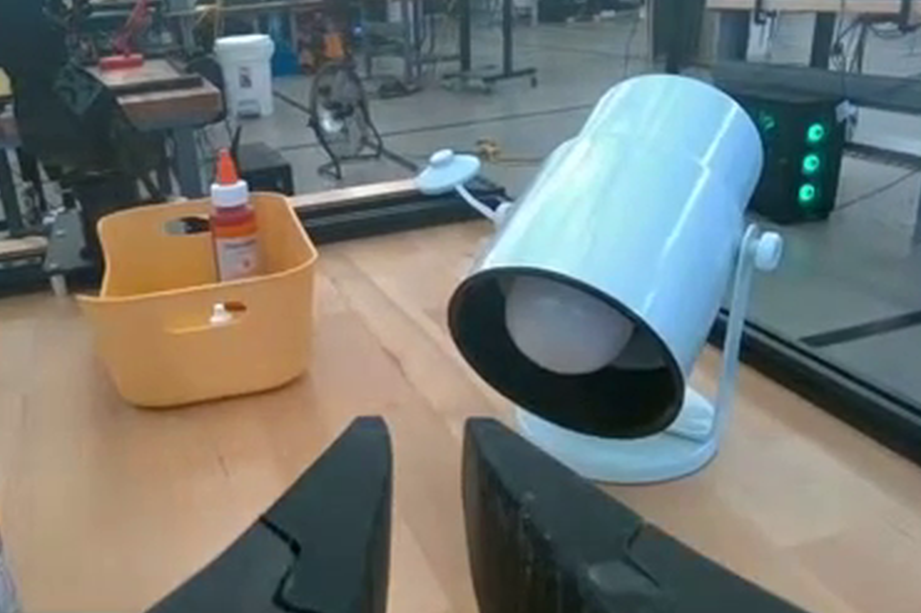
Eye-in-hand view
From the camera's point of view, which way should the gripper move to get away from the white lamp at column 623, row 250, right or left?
Left.
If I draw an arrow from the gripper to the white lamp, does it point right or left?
Right.
